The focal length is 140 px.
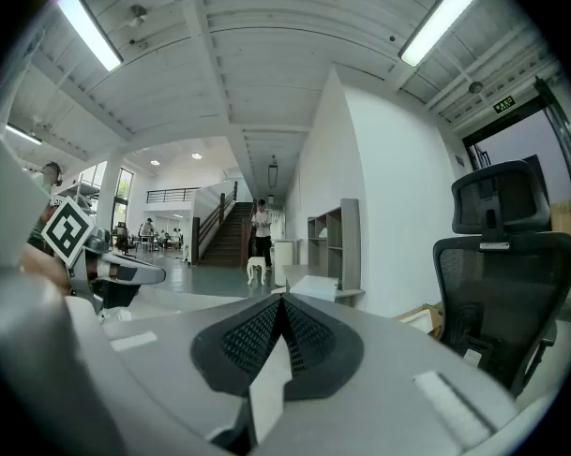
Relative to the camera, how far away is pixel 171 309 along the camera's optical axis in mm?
1495

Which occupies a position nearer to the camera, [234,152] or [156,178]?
[234,152]

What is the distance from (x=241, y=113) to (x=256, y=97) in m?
0.364

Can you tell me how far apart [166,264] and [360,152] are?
15.618ft

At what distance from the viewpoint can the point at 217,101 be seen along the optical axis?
1.372 meters

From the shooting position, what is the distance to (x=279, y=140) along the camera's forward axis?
2416 millimetres

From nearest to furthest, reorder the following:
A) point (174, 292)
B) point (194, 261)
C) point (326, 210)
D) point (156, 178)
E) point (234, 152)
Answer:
point (326, 210) < point (174, 292) < point (234, 152) < point (194, 261) < point (156, 178)

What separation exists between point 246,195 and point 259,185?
2.049m

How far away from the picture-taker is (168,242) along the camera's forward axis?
17.863 ft

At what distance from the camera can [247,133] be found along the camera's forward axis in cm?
216.7

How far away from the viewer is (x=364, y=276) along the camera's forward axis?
819mm

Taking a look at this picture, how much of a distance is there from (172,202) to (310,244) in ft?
23.486

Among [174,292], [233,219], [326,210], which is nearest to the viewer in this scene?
[326,210]

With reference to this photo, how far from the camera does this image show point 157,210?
18.402 feet

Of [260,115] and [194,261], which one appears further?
[194,261]

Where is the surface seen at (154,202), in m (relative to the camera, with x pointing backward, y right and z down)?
(-5.613, -6.661, -1.272)

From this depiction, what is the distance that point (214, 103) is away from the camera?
55.13 inches

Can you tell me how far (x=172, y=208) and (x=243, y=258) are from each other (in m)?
5.128

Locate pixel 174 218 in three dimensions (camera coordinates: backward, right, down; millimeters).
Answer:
(-5779, -5295, -439)

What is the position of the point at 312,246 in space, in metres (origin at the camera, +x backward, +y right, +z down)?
(-1.706, 0.331, 0.229)

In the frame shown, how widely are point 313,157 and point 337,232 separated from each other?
1.279 metres

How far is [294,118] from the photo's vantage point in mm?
1828

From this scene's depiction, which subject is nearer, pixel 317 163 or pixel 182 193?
pixel 317 163
